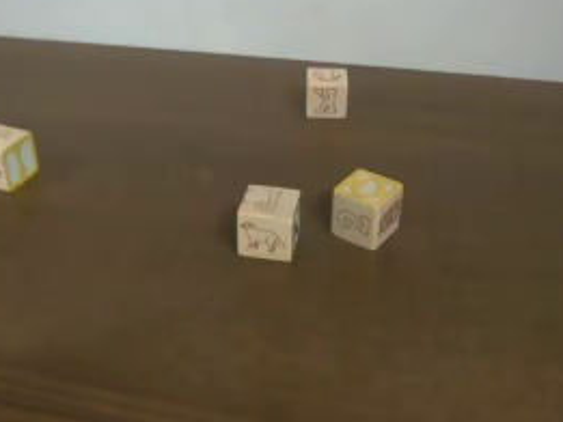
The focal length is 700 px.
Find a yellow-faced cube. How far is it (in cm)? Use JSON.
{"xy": [365, 203], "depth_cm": 38.9}
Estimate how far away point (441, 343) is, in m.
0.34
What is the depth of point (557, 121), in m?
0.54
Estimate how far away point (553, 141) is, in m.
0.52
